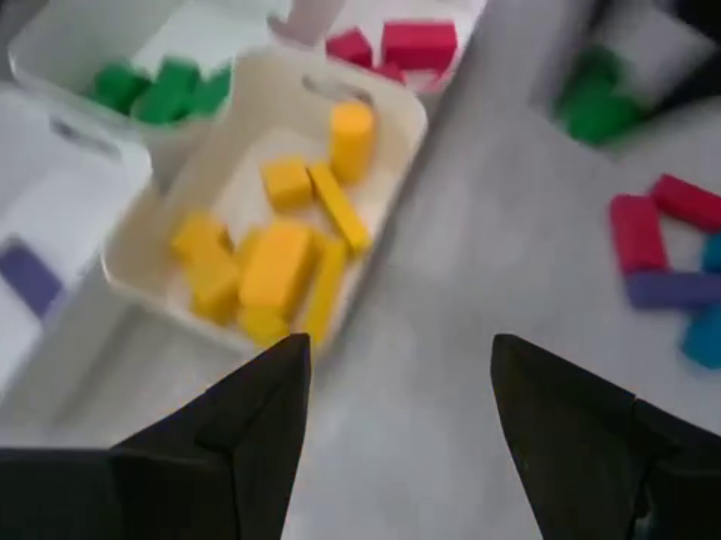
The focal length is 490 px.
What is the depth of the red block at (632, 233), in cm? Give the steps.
Actual size: about 3.4 cm
Endpoints: (614, 237), (659, 228)
Size in pixels = sqrt((659 - 614)^2 + (237 - 228)^2) = 46 px
Depth = focal length * actual size / size in pixels = 490 * 3.4 / 46 = 36.2 cm
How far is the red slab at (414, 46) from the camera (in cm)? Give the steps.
Actual size: about 6.3 cm
Endpoints: (382, 46), (457, 46)
Size in pixels = 457 - 382 = 75 px
Depth = focal length * actual size / size in pixels = 490 * 6.3 / 75 = 41.2 cm
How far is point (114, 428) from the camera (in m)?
0.316
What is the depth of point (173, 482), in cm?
4.8
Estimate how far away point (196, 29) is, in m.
0.440
